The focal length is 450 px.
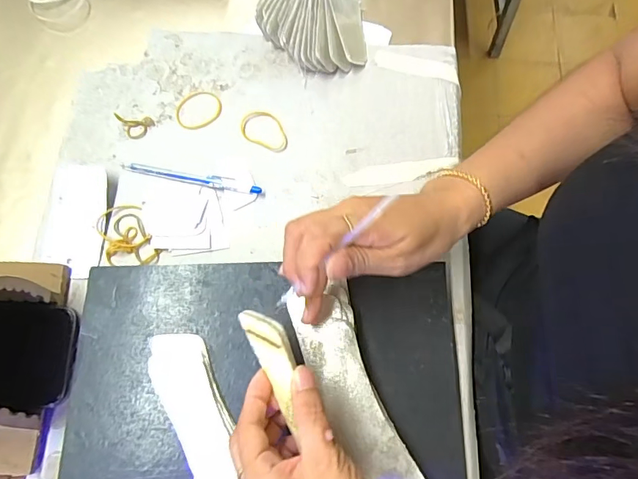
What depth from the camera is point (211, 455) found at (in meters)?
0.335

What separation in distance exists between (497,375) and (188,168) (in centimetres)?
33.4

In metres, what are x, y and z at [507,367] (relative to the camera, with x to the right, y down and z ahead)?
(0.158, 0.108, 0.375)

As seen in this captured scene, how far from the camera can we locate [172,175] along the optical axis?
42.4 cm

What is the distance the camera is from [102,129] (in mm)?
441

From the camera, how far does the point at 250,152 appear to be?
43.5 centimetres

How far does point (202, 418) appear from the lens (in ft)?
1.120

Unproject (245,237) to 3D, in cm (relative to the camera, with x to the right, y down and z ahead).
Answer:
(-6.8, -0.2, 41.3)

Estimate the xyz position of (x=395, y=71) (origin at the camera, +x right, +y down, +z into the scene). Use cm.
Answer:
(8.0, -17.4, 46.4)

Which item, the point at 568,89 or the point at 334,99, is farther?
the point at 334,99

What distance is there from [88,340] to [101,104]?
0.236 metres

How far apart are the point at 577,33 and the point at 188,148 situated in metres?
1.457

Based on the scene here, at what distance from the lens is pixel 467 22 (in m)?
1.318

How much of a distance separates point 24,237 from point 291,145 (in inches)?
10.23

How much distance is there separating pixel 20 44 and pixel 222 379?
1.342ft

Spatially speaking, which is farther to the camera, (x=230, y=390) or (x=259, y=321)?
(x=230, y=390)

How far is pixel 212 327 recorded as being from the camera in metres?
0.368

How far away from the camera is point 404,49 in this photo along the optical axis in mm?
474

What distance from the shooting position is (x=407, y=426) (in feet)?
1.158

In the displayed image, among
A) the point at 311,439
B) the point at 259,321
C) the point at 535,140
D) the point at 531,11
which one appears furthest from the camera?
the point at 531,11

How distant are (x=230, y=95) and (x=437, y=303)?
286mm

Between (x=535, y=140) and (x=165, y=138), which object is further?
(x=165, y=138)

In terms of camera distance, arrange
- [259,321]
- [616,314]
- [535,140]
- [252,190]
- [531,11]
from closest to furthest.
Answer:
[616,314] → [259,321] → [535,140] → [252,190] → [531,11]
